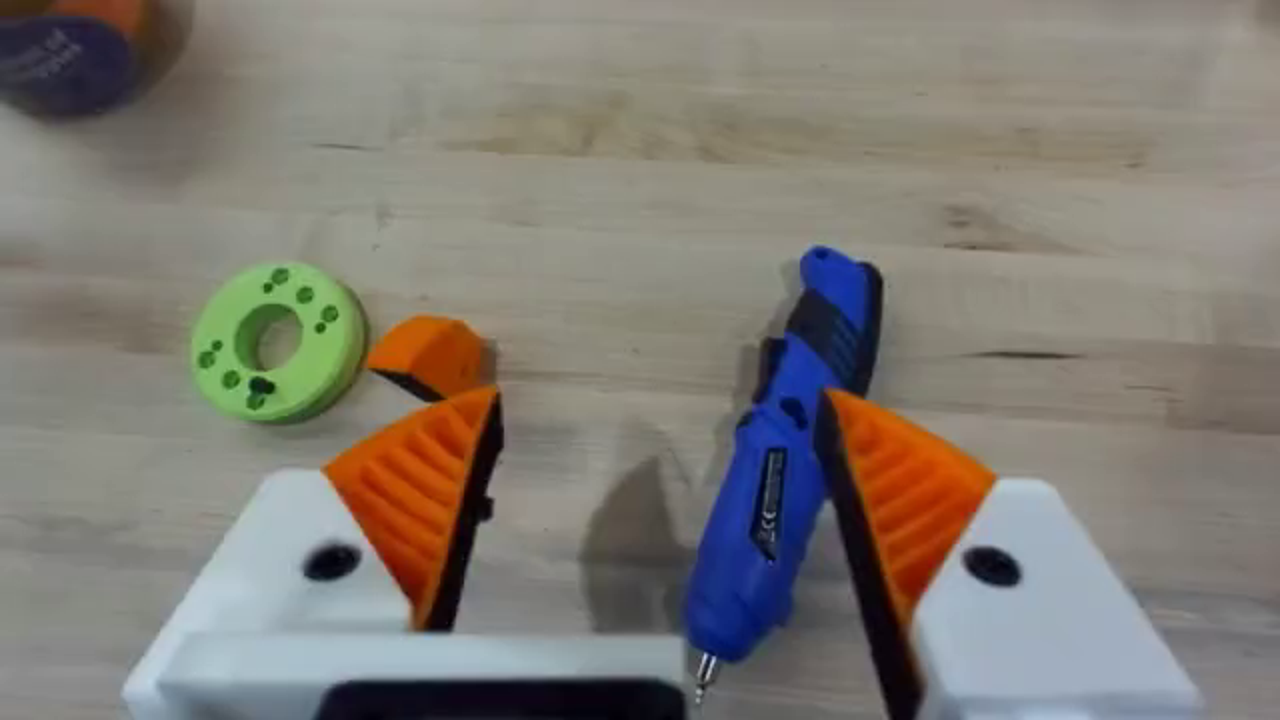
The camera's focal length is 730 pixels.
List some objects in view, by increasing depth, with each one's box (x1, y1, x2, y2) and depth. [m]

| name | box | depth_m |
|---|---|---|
| blue electric screwdriver | [684, 246, 882, 704] | 0.295 |
| orange plastic part | [368, 316, 484, 400] | 0.334 |
| green plastic ring | [190, 264, 366, 424] | 0.374 |
| blue and orange container | [0, 0, 154, 116] | 0.404 |

